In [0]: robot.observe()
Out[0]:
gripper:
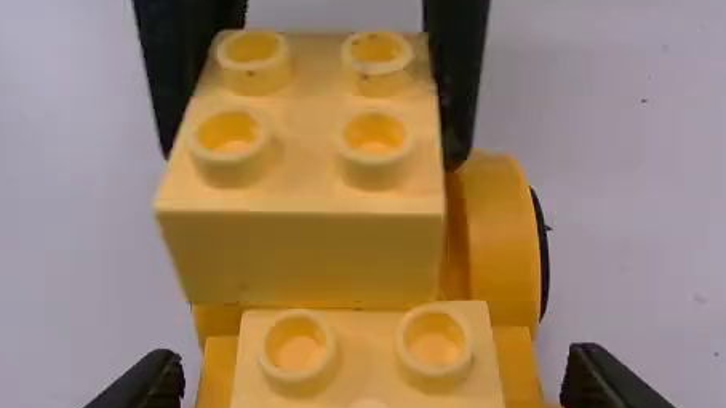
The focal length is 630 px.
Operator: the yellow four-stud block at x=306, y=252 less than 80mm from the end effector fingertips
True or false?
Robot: True.
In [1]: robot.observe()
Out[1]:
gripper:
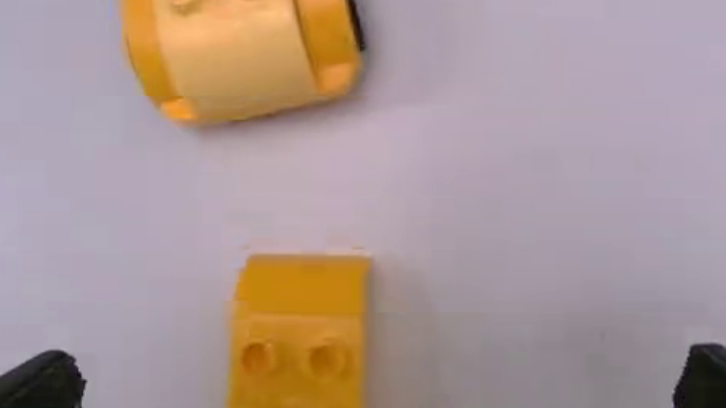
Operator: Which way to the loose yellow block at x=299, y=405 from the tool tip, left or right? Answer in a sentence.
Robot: The loose yellow block at x=299, y=405 is positioned to the gripper's left.
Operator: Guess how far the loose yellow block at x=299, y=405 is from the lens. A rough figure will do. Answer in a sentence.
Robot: Seen from the camera, the loose yellow block at x=299, y=405 lies at a depth of 143mm.
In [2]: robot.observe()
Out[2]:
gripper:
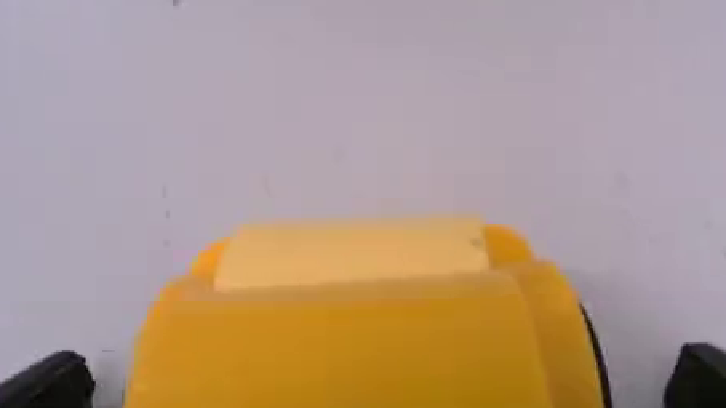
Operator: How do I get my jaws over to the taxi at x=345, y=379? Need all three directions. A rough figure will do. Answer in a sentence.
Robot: From the current fingertip position, the taxi at x=345, y=379 is reached by moving 4mm left, 26mm up and 25mm back.
